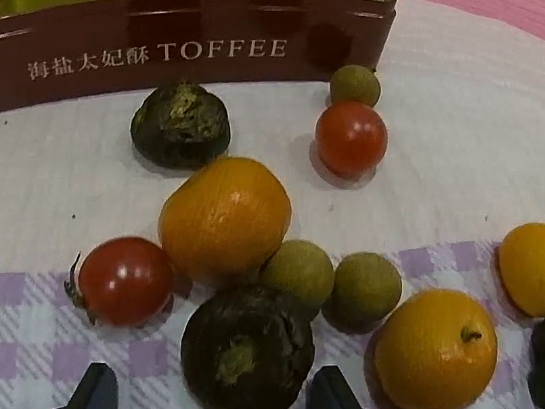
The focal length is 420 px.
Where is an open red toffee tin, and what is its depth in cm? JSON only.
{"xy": [157, 55], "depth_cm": 17.3}
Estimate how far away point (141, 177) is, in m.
0.162
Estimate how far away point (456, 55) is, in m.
0.234
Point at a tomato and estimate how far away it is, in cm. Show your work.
Location: (126, 280)
Opposite edges: (82, 304), (170, 260)
Apparent span = √((170 - 82)² + (304 - 260)²) = 98 px
True span ≈ 2.9 cm
Depth = focal length · true span / apparent span = 420 · 2.9 / 98 = 12.4 cm
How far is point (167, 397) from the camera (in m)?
0.123
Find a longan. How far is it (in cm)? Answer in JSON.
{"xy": [354, 83], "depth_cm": 17.2}
